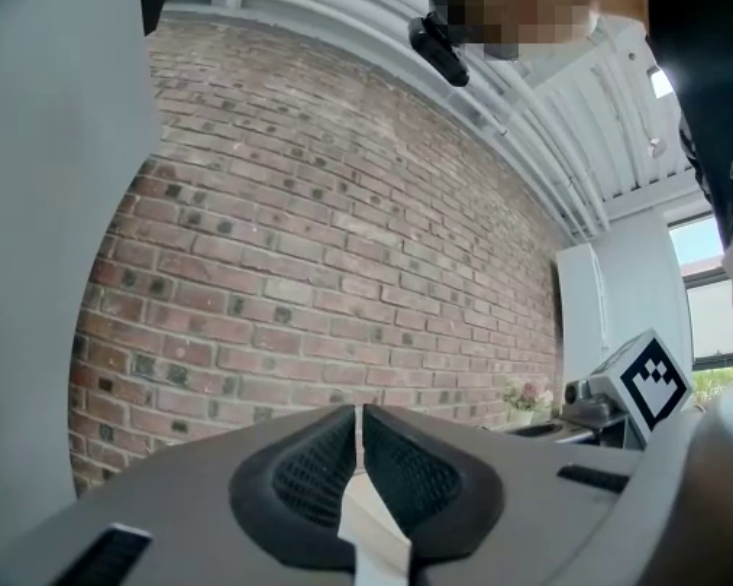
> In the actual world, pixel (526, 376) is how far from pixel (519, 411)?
around 50.7 cm
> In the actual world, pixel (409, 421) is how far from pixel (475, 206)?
around 119.9 cm
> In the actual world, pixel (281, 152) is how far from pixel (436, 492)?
around 77.0 cm
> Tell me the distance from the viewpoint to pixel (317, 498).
around 6.4 cm
